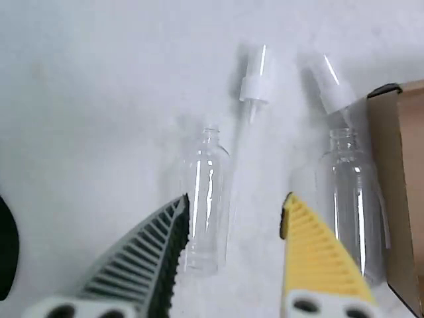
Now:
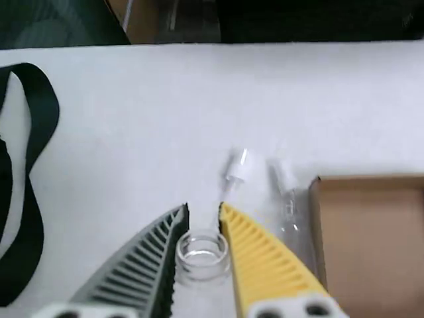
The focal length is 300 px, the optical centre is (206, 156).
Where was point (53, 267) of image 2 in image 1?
[59, 259]
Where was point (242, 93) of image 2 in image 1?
out of view
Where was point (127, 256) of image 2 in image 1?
on the gripper
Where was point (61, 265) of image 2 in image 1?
[67, 255]
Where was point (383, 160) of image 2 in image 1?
out of view
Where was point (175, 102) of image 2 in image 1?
out of view
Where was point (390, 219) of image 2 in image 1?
out of view
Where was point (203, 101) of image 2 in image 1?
out of view
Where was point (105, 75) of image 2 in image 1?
out of view
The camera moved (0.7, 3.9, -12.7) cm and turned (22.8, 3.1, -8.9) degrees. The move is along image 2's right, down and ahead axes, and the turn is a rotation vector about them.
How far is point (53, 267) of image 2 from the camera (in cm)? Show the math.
Match in image 1: (59, 259)
Lens distortion: small
Without the rotation = (59, 259) rotated by (-22.8, -3.1, 8.9) degrees = (-32, 394)
Disparity in y = 394 − 267 = 127 px
Pixels from centre = 394 − 156 = 238 px
Depth = (focal length × move down − pixels from centre × move ahead) / disparity = (300 × 3.9 − 238 × (-12.7)) / 127 = (1170 − (-3022.6)) / 127 = 4192.6 / 127 = 33.0 cm
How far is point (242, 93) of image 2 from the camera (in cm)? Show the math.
Match in image 1: out of view, so can't triangulate
Depth ≈ 38.7 cm
